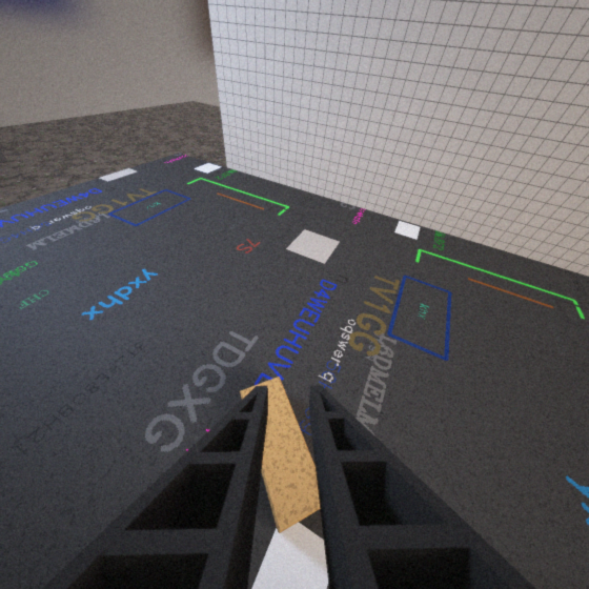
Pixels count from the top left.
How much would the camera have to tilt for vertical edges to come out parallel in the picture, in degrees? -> 47
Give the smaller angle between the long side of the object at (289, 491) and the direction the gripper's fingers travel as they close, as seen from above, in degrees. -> 67
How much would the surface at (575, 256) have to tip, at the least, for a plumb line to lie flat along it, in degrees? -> 0
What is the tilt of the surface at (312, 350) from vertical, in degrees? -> 90
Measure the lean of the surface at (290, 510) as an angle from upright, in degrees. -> 90
